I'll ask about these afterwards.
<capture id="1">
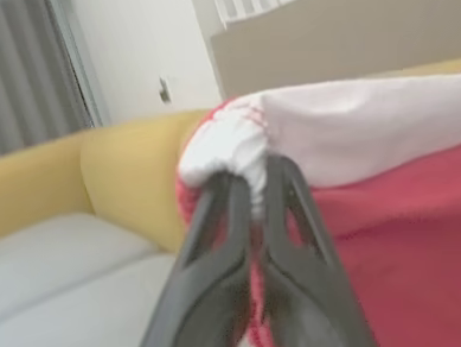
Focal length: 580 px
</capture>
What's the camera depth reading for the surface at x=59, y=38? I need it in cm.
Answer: approx. 369 cm
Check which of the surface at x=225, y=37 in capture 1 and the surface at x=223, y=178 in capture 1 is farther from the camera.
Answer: the surface at x=225, y=37 in capture 1
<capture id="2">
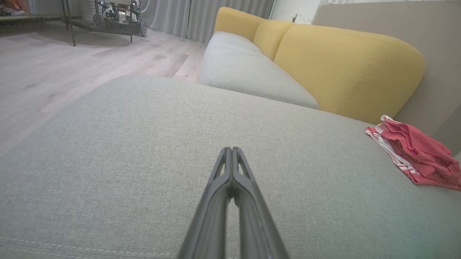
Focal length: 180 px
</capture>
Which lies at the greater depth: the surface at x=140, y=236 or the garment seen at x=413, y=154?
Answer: the garment seen at x=413, y=154
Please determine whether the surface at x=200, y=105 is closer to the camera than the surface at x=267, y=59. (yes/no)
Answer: yes
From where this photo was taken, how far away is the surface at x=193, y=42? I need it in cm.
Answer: approx. 332 cm
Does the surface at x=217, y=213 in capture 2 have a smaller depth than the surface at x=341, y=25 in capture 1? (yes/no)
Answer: yes
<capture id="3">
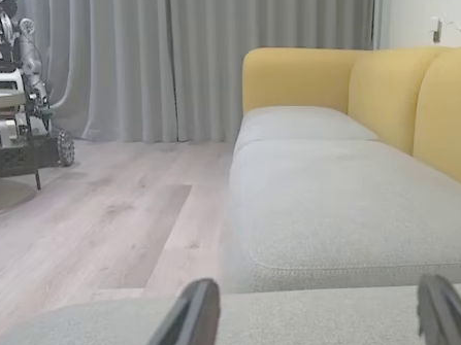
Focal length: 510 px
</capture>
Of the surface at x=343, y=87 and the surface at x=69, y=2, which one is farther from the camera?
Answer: the surface at x=69, y=2
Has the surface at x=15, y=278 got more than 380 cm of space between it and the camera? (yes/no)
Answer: no
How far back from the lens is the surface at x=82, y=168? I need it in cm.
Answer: approx. 311 cm
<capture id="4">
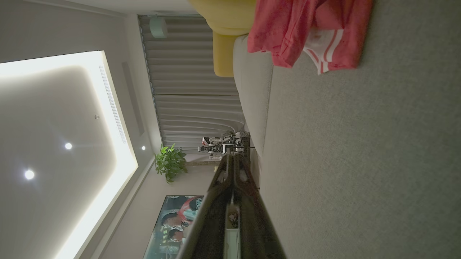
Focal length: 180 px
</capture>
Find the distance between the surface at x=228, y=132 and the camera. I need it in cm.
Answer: approx. 453 cm
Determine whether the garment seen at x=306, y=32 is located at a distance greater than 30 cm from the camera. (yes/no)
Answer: no
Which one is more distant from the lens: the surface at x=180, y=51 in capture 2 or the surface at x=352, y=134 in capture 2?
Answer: the surface at x=180, y=51 in capture 2
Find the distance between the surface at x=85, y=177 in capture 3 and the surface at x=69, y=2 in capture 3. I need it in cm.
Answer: approx. 168 cm
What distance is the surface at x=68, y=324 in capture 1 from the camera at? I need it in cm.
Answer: approx. 122 cm
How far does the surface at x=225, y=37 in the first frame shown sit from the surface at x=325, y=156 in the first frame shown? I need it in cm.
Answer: approx. 174 cm
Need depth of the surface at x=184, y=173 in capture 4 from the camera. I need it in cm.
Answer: approx. 405 cm
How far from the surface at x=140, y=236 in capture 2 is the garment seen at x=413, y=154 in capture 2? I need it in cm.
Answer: approx. 54 cm
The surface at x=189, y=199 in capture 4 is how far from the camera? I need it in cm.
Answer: approx. 335 cm
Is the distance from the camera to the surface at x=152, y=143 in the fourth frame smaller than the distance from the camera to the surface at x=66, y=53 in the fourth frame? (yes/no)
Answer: no
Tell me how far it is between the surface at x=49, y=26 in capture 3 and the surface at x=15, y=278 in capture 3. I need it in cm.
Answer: approx. 286 cm
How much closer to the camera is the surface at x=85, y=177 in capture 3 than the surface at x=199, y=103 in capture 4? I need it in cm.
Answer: 124 cm
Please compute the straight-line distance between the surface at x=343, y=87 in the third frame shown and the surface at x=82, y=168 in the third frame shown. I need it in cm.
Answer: approx. 159 cm
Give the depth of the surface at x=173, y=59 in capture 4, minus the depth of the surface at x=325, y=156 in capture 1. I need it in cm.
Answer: 354 cm
